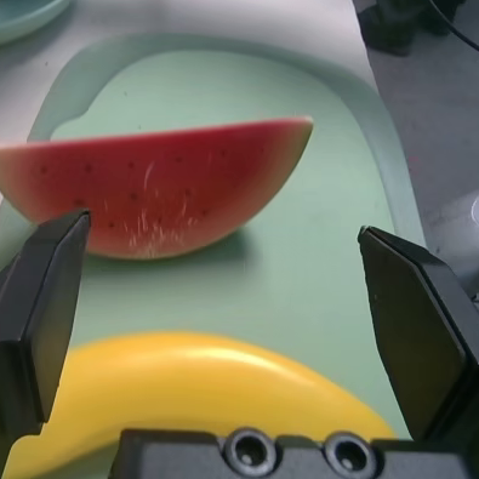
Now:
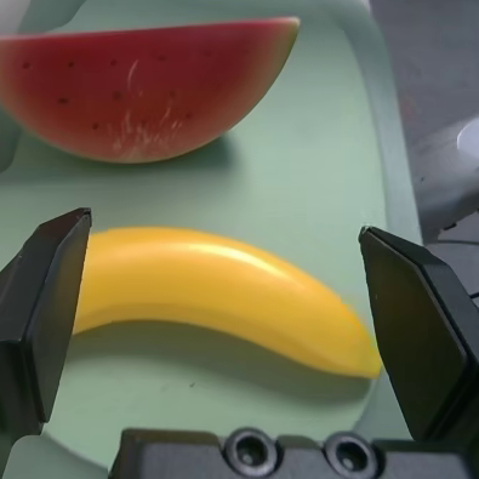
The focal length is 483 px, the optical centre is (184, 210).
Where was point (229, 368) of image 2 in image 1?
out of view
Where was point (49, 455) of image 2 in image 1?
out of view
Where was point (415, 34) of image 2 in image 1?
[418, 97]
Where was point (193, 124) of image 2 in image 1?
[209, 220]
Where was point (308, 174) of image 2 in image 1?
[326, 263]
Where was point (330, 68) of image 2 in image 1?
[342, 152]
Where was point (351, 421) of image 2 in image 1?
out of view
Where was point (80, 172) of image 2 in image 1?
[95, 266]
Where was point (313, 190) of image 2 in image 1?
[332, 281]
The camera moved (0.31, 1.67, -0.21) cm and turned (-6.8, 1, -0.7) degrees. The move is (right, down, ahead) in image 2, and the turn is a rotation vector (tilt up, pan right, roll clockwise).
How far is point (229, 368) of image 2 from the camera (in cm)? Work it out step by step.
Same point in image 1: out of view, so can't triangulate
Estimated depth ~ 18.7 cm
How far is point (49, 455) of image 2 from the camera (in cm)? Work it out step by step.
Same point in image 1: out of view, so can't triangulate
Estimated depth ~ 17.3 cm
